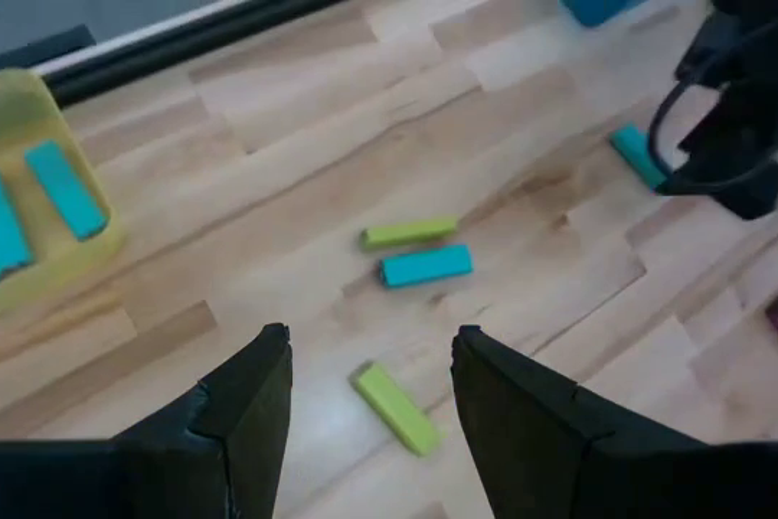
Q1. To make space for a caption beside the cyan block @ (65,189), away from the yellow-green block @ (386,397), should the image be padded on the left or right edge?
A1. left

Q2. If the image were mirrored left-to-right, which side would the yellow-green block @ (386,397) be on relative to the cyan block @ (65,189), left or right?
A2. left

